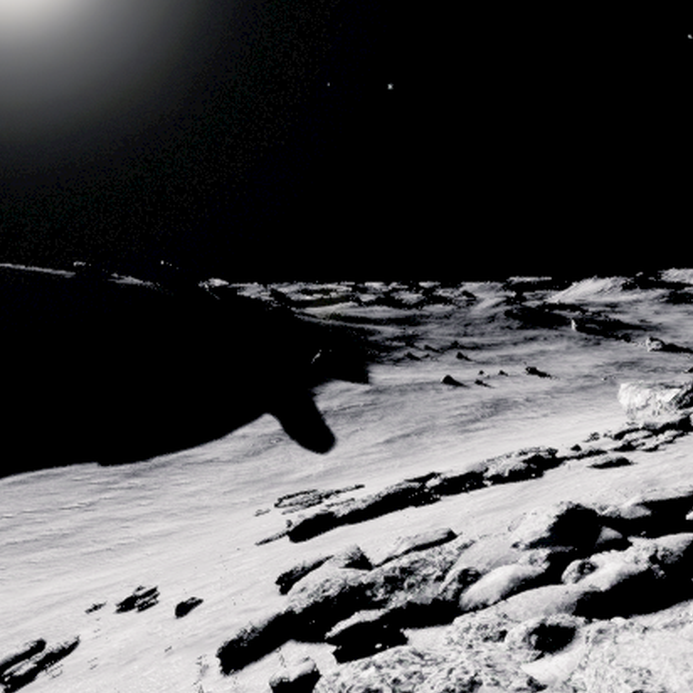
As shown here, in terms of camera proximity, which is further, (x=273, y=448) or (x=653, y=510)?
(x=273, y=448)

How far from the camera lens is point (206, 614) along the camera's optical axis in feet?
32.3

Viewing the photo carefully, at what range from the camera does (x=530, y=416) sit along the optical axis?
44589 mm

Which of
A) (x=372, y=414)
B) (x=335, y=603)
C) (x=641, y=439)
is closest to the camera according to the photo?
(x=335, y=603)

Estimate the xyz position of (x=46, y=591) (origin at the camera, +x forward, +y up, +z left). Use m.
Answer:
(20.63, -9.23, 11.00)

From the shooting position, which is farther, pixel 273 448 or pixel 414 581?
pixel 273 448

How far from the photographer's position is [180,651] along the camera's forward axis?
27.5ft

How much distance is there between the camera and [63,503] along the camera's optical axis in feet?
117

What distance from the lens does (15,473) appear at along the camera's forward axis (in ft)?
148

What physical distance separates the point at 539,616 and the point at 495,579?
114 cm

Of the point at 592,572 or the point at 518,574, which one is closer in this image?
the point at 592,572

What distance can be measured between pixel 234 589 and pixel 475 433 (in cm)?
3223

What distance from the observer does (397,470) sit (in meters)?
31.6

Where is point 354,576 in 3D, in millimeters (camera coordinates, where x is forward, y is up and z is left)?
(7639, -3415, -122)

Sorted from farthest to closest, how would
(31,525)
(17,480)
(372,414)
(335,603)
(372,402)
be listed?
(372,402)
(372,414)
(17,480)
(31,525)
(335,603)

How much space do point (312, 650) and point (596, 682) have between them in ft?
14.9

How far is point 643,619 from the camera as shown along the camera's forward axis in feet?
14.4

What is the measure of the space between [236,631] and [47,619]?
11.5 m

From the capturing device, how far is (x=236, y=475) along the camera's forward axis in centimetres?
3968

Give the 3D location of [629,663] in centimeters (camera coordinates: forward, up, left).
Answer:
(305, -204, -182)

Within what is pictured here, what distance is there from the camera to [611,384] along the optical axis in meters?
61.6

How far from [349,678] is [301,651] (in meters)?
3.01

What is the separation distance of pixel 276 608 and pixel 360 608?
6.35 feet
